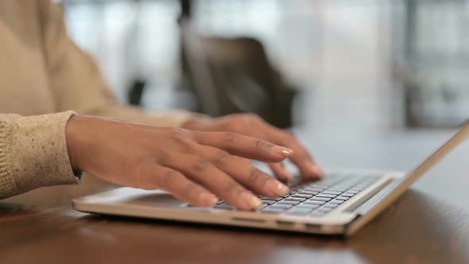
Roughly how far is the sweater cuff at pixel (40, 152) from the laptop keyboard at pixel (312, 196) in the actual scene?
0.24 m.
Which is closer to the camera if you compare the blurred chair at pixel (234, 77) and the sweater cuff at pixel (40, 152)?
The sweater cuff.
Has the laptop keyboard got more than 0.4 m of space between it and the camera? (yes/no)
Yes.
